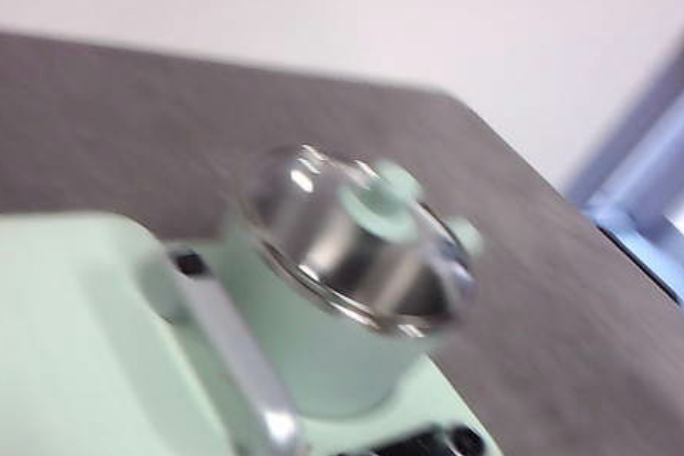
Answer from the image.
1. Can you estimate how long the lid is?
~14.6 centimetres.
2. What's the z-distance of the lid from the camera?
~42.2 centimetres.
